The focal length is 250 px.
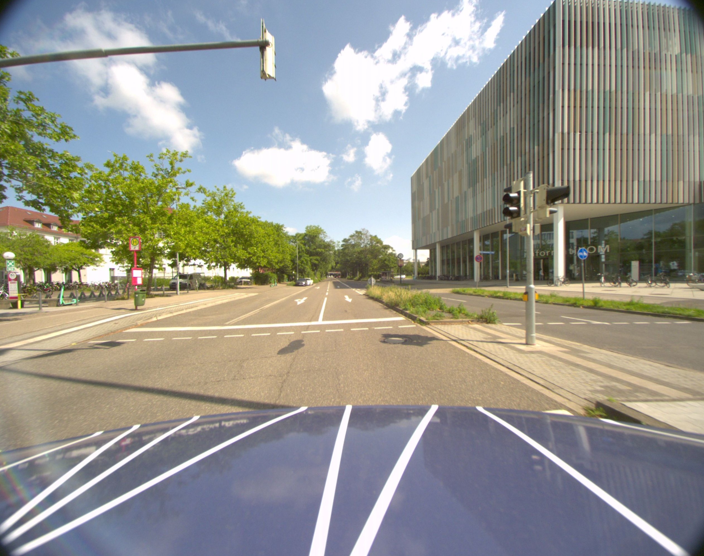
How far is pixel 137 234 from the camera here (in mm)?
15323

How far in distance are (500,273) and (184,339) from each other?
43.4 m

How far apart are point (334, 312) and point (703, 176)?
4053 cm

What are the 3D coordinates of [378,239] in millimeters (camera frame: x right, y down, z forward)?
(8377, -12041, 79952)

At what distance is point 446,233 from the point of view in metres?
49.2

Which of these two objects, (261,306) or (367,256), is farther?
(367,256)

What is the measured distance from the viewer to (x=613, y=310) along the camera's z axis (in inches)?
430

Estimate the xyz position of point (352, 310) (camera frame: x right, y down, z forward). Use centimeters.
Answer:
(4, 155, 1228)

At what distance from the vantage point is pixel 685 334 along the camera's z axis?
7.11 m

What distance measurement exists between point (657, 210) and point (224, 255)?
47.0 m

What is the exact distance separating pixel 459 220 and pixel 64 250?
2154 inches

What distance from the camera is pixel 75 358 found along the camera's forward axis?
19.4 ft

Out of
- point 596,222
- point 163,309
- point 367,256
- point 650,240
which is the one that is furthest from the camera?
point 367,256

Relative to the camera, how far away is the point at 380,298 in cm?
1472

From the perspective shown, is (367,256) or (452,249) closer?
(452,249)

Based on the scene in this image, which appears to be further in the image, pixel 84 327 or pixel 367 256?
pixel 367 256

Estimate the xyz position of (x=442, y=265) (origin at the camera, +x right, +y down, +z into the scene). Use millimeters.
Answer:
(21902, -3080, 61819)

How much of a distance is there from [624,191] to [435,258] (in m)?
41.8

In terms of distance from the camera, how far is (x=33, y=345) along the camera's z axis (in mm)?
6734

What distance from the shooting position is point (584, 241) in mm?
32548

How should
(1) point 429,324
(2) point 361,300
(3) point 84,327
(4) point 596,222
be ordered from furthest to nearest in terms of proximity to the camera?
(4) point 596,222 → (2) point 361,300 → (3) point 84,327 → (1) point 429,324

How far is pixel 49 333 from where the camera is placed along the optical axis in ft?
25.4

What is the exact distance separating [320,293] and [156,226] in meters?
13.3
